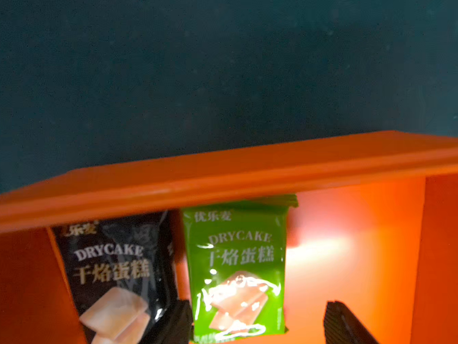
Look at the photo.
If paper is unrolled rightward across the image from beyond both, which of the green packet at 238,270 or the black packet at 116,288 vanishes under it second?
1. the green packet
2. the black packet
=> 1
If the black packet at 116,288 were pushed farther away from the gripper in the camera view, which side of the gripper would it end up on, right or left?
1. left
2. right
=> 1
